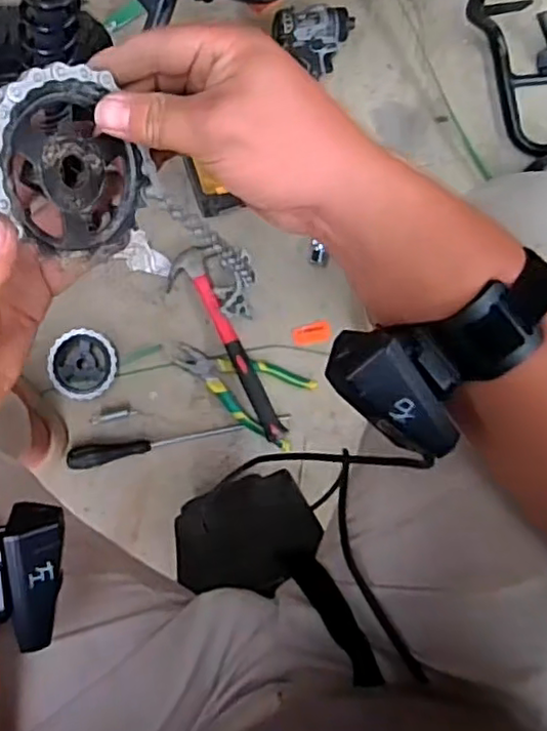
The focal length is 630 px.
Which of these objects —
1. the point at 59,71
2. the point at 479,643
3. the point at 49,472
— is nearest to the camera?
the point at 59,71

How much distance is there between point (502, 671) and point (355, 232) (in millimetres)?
275

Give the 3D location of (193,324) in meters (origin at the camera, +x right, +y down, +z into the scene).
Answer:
(-0.118, -0.064, 0.878)

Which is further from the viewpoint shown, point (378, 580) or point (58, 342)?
point (58, 342)

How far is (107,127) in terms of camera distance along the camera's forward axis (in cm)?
26.9

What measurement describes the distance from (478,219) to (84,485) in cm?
66.6

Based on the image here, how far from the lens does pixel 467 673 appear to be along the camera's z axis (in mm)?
430

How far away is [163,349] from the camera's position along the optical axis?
867 millimetres

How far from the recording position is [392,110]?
2.884 ft

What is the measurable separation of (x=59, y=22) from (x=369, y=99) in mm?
553

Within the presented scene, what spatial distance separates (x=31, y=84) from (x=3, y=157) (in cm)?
3.4

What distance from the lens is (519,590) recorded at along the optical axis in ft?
1.351

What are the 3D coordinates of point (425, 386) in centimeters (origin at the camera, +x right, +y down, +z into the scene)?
(6.6, 0.5, 31.7)

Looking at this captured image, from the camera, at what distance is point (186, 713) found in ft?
1.486

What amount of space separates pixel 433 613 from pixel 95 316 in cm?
58.0

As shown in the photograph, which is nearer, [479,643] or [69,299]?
[479,643]

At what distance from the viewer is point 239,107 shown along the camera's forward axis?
0.258 meters

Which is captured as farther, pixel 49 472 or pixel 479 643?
pixel 49 472

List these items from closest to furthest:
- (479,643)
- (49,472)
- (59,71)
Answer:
(59,71), (479,643), (49,472)

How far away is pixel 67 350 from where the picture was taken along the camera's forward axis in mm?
835

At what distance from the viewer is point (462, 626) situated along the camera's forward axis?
42.9cm

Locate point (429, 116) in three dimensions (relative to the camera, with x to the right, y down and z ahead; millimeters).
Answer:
(211, -355, 883)

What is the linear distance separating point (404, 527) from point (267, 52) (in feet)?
0.999
